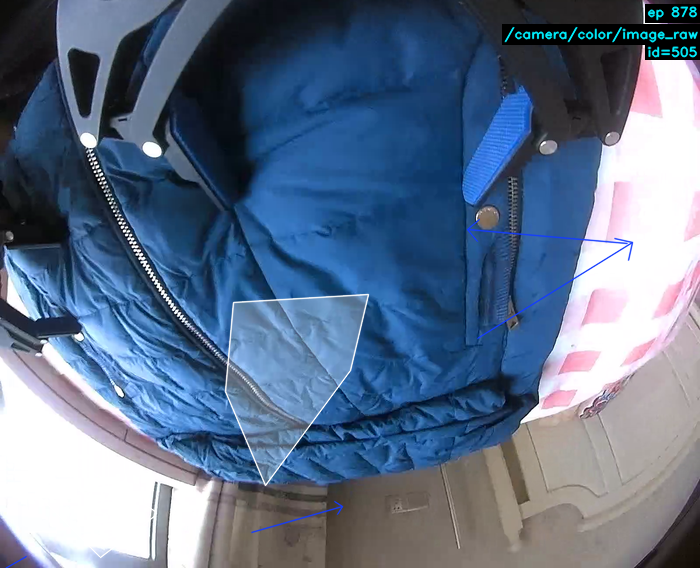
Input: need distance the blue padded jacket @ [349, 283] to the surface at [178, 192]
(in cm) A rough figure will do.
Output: Roughly 8cm
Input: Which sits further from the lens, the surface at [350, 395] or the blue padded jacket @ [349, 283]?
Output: The surface at [350, 395]
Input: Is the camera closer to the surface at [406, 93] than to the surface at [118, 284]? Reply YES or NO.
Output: YES
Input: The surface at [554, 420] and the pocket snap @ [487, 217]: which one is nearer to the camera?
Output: The pocket snap @ [487, 217]
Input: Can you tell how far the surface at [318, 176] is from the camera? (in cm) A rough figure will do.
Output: Roughly 9cm
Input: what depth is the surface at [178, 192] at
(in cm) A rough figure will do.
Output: Roughly 9cm
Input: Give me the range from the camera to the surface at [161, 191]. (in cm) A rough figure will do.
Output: Roughly 9cm
